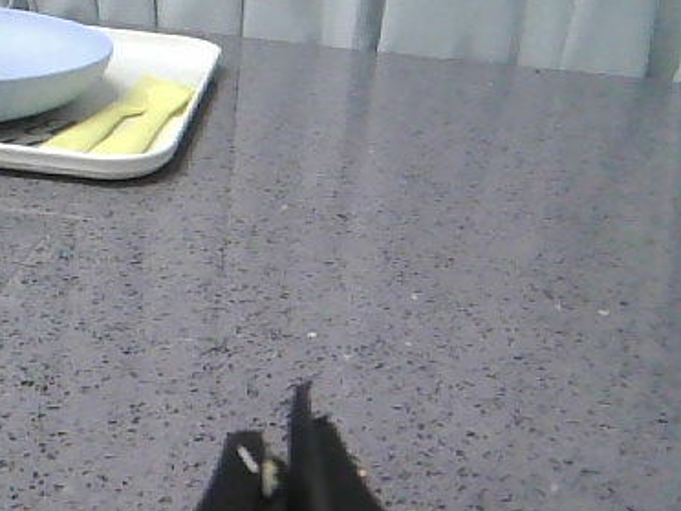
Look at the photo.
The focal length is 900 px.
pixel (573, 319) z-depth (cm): 35.3
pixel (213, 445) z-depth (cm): 25.5
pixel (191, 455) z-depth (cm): 24.9
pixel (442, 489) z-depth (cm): 25.2
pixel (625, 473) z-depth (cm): 27.0
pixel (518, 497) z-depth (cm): 25.4
